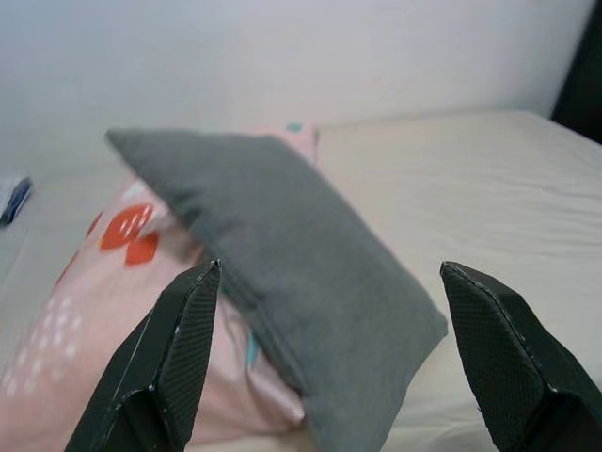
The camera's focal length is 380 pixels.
What is the distance between the camera and pixel (x=176, y=191) (cm)? Just the number.
Answer:
37.0
What is the distance between the camera and pixel (x=198, y=250) (cm)? Just the number.
Answer:
46.5
What is the distance between the camera and pixel (x=187, y=224) (cm)? Just the number.
Answer:
37.9
